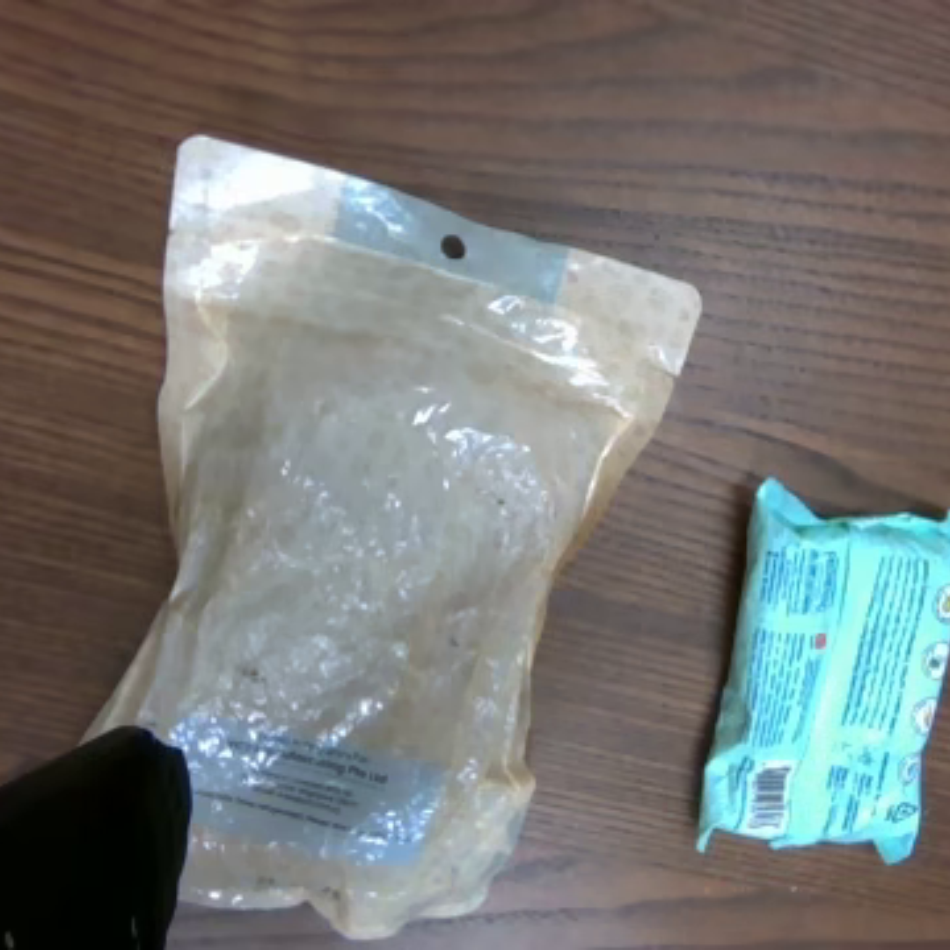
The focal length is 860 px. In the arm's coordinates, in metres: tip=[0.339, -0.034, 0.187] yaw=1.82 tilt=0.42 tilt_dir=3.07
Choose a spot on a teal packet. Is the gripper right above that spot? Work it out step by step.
Teal packet: at (856, 579)
Where the gripper would land: (498, 560)
Offset right in the image ≈ 0.114 m
Offset up in the image ≈ -0.008 m
Image right, in the arm's axes = (cos(yaw), sin(yaw)) = (cos(1.82), sin(1.82)) = (-0.247, 0.969)
Image up, in the arm's axes = (-sin(yaw), cos(yaw)) = (-0.969, -0.247)
Move = offset right * image right + offset up * image up = 0.114 * (-0.247, 0.969) + (-0.008) * (-0.969, -0.247) = (-0.020, 0.112) m
Goal = tip + move = (0.339, -0.034) + (-0.020, 0.112) = (0.319, 0.078) m
Distance to move = sqrt((-0.020)^2 + 0.112^2) = 0.114 m
Lined up (within 0.02 m)? 0.114 >= 0.02, so no
